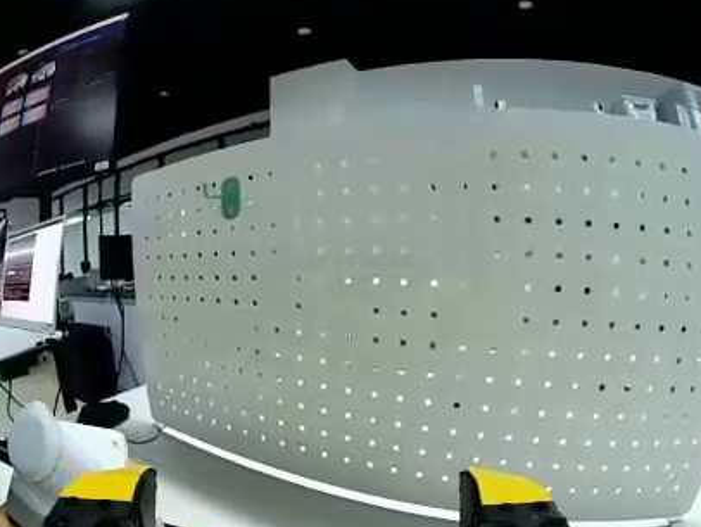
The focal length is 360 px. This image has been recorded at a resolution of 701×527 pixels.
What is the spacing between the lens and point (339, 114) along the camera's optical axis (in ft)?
9.35

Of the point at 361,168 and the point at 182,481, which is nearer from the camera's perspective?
the point at 361,168

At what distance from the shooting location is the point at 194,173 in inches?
15.22

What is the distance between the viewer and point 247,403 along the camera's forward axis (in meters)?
0.37

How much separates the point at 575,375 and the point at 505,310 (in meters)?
0.09

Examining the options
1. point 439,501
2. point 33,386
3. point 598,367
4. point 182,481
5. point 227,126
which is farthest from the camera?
point 227,126

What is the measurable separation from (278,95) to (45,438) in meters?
3.33

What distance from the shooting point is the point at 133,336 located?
6.694ft

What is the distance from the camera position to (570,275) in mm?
250

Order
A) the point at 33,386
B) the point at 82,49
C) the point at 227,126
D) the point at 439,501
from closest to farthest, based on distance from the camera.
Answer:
the point at 439,501 → the point at 82,49 → the point at 33,386 → the point at 227,126

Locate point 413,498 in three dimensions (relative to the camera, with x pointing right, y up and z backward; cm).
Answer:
(7.0, -22.7, -30.3)

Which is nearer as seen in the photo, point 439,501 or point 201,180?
point 439,501

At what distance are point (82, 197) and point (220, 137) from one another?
8.836ft

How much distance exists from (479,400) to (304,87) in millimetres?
3163

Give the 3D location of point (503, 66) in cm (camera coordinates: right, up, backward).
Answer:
(128.8, 161.5, -249.1)

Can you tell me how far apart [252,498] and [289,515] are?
0.05 metres

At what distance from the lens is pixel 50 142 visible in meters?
0.50

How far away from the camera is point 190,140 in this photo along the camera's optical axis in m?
4.03

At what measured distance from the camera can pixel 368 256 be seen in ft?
1.03

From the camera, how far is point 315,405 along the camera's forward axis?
13.39 inches

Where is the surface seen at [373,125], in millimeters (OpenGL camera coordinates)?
(23, 121, -305)

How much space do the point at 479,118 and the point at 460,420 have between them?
0.828 ft

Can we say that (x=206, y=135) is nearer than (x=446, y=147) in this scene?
No
